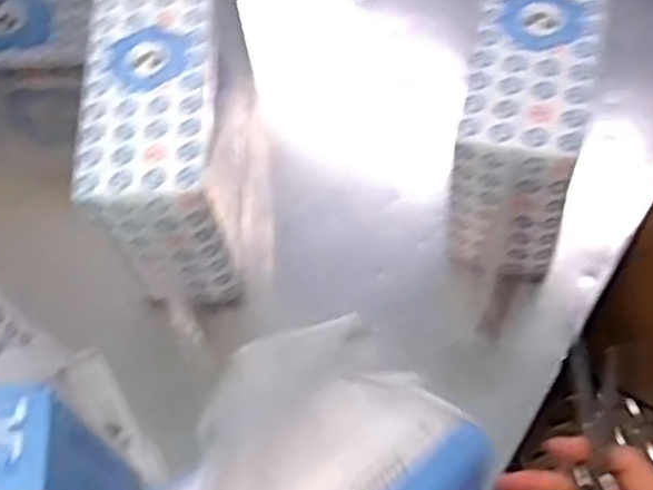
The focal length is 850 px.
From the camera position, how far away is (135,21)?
2.138 feet

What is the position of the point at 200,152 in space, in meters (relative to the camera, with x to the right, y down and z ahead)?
(-0.085, -0.062, 0.585)

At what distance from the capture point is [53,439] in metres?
0.510

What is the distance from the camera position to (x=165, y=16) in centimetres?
65.3

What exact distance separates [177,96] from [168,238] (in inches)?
3.99

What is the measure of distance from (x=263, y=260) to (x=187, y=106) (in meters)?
0.321

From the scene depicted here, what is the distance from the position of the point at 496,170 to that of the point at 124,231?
26.2 centimetres

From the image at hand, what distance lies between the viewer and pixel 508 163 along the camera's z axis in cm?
57.7

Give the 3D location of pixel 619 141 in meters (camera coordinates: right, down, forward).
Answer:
(0.287, -0.099, 0.836)

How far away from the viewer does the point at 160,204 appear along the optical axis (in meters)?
0.581

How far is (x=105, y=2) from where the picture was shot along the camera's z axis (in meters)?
0.666

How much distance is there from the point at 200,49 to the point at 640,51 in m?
0.448

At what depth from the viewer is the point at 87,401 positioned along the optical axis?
25.83 inches

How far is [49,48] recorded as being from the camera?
821mm

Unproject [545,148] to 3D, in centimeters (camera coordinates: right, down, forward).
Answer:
(14.5, -6.3, 56.6)

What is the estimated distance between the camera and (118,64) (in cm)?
63.1
